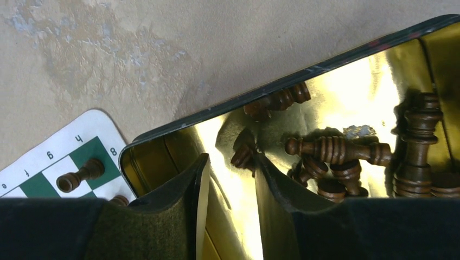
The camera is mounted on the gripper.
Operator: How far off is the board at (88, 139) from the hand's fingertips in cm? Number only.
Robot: 12.4
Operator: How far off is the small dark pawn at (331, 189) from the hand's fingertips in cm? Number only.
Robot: 6.4
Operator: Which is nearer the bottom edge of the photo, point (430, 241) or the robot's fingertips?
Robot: point (430, 241)
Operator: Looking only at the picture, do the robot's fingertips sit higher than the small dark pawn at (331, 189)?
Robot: yes
